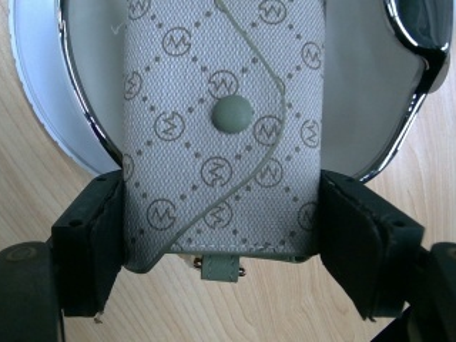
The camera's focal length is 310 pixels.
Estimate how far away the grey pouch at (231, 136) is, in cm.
8.5
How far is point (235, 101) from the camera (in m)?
0.082
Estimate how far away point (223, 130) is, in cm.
8.2
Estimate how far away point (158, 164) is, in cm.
8.3
